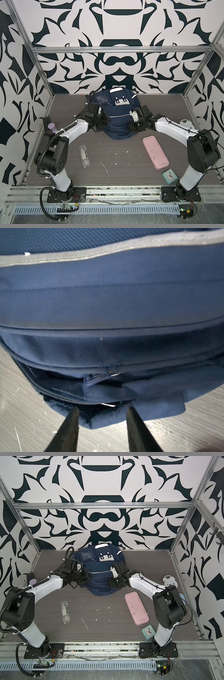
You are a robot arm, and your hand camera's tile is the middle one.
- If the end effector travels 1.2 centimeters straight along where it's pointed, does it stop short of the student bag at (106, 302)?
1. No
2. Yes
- 2.
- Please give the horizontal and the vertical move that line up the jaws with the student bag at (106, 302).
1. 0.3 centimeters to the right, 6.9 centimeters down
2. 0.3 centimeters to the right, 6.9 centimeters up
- 2.
